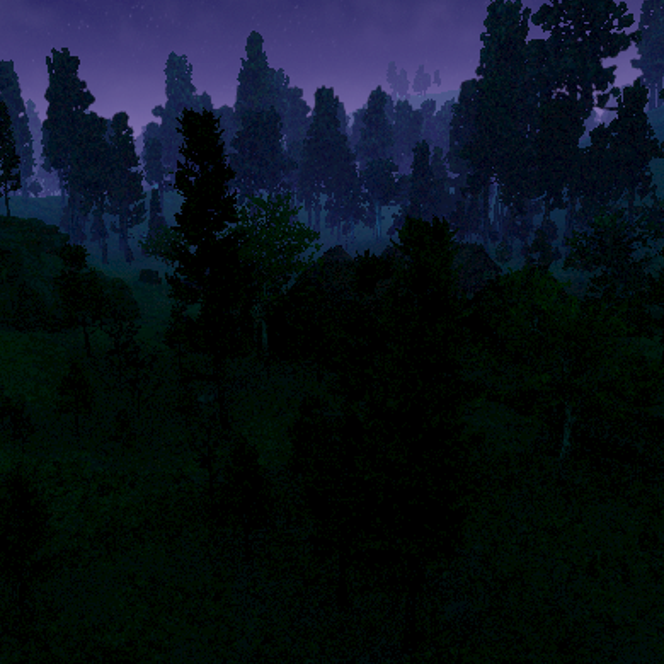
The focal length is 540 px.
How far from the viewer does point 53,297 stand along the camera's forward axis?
5940cm

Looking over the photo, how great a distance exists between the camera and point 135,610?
2292 cm

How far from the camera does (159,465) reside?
38.2 meters

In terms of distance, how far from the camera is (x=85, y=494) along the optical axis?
31368mm

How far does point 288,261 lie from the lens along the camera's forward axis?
5388cm

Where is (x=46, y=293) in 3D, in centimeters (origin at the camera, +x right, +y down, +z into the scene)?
(-3312, -449, 5863)

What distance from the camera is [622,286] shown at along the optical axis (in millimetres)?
81847

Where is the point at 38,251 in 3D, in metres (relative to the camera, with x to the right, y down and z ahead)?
(-40.39, -11.15, 69.16)

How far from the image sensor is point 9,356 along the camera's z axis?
1871 inches

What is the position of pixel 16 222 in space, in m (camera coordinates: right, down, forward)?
(-42.62, -14.84, 67.41)

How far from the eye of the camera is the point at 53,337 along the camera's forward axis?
56.2 meters

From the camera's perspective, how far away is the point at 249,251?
49889 millimetres
